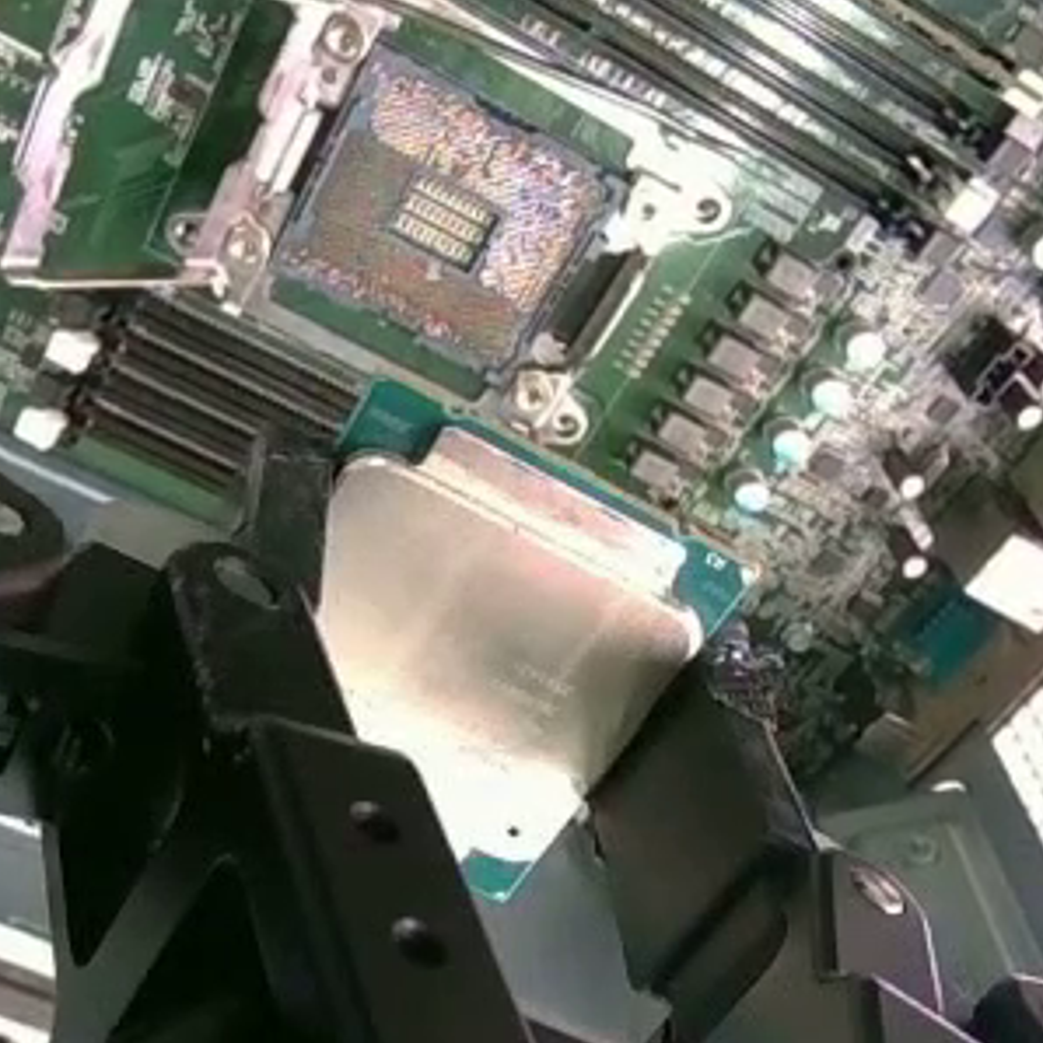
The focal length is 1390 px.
Jaw opening for the chip seen at (442,218)? No need to be exact. Tell me briefly. 6 centimetres
